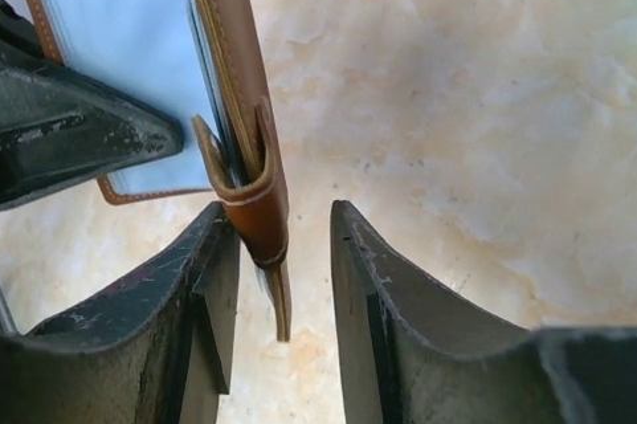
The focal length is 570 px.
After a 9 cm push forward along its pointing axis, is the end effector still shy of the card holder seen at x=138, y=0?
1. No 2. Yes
1
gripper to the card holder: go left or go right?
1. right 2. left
2
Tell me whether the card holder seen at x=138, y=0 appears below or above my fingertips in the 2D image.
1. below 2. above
2
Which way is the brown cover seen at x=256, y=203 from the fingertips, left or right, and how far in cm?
0.5 cm left
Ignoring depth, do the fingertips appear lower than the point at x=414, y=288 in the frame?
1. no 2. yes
1
